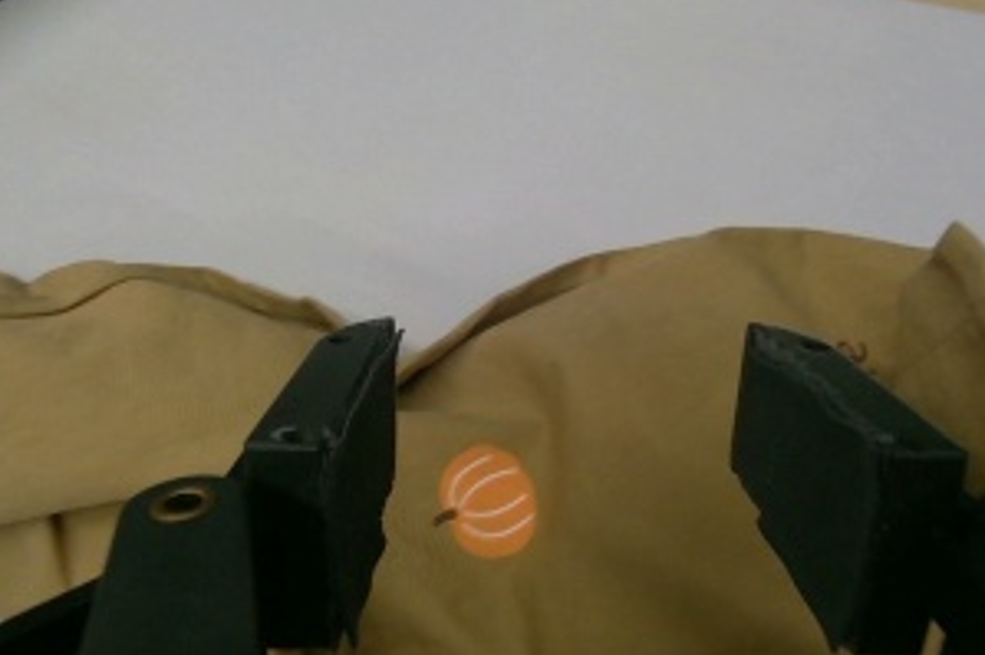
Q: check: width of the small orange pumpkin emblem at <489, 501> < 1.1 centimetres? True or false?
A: false
